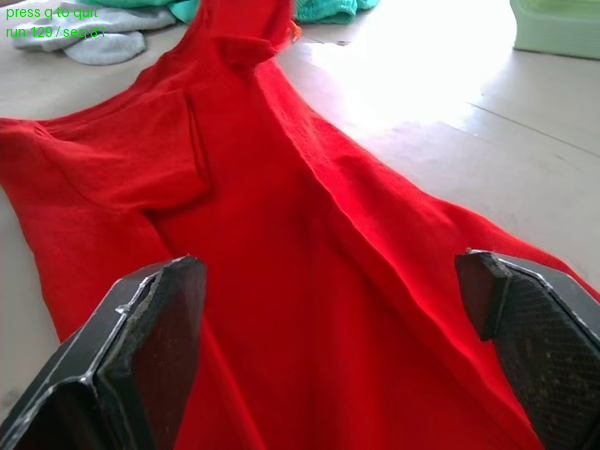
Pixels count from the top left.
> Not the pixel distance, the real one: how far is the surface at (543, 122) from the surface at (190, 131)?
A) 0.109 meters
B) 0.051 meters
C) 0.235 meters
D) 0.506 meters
C
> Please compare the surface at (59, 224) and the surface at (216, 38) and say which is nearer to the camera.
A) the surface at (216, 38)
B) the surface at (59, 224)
B
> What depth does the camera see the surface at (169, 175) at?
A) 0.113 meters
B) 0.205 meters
B
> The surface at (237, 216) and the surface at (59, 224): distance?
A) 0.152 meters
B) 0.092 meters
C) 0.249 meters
B
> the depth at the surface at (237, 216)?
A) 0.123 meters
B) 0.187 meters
B
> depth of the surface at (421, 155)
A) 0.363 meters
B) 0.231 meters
B
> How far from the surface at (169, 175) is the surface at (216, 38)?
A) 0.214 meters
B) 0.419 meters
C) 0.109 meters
C
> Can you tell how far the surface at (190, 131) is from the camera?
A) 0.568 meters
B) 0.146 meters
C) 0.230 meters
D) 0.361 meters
C
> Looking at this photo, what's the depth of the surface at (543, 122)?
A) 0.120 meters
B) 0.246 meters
B
